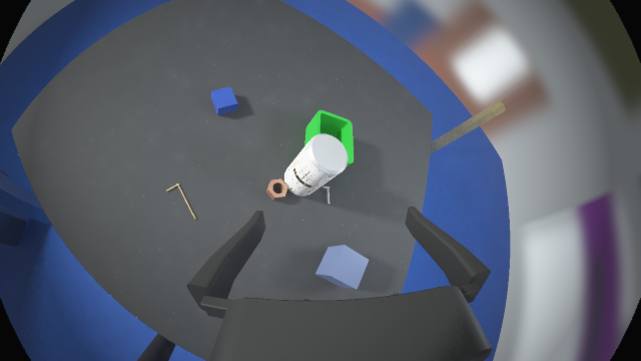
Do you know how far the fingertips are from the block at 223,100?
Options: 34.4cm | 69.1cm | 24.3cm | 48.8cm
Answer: 34.4cm
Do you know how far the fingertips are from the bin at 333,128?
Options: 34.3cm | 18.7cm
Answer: 34.3cm
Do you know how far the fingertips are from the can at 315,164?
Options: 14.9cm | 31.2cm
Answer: 14.9cm
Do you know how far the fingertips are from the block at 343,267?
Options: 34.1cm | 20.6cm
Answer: 20.6cm
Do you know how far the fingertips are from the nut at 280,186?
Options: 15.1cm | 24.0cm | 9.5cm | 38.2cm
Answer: 24.0cm
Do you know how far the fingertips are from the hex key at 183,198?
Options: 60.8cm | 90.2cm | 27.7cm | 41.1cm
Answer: 27.7cm
